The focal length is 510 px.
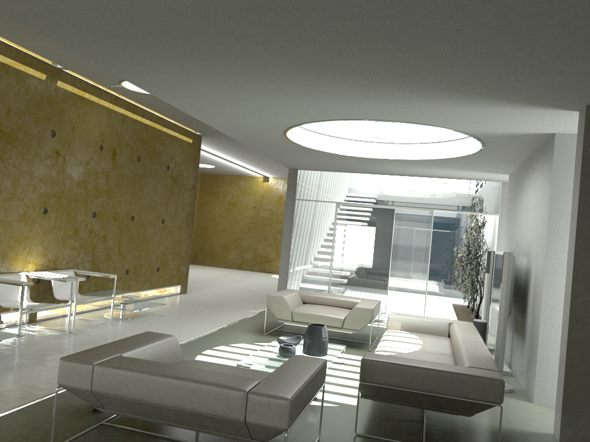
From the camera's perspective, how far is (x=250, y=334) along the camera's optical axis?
279 inches

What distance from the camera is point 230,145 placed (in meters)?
11.6

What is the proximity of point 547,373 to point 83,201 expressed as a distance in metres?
6.21

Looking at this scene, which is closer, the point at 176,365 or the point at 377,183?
the point at 176,365

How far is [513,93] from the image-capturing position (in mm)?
3975

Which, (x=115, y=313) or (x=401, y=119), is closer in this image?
(x=401, y=119)

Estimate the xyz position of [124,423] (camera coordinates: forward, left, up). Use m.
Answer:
(3.64, 1.21, -1.44)

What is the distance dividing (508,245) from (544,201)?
234 cm

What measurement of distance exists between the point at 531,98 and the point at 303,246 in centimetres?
620

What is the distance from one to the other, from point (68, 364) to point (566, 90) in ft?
12.8

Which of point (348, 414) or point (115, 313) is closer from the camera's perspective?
point (348, 414)

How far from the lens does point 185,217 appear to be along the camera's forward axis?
10.3 meters

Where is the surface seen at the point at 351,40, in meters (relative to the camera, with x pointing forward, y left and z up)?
(3.21, -0.36, 1.14)

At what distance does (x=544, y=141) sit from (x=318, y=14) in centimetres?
370

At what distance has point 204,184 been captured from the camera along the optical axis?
59.7 feet

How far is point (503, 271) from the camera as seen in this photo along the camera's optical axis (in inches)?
216

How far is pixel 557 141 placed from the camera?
16.7 ft

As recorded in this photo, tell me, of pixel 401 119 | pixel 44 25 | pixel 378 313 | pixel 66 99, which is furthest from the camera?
pixel 378 313

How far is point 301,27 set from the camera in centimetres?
308

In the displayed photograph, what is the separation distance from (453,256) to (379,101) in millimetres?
11284

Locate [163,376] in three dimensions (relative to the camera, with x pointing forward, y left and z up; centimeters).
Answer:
(293, 75, -89)

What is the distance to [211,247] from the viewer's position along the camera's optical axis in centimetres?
1802

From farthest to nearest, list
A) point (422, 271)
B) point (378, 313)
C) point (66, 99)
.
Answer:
point (422, 271)
point (378, 313)
point (66, 99)
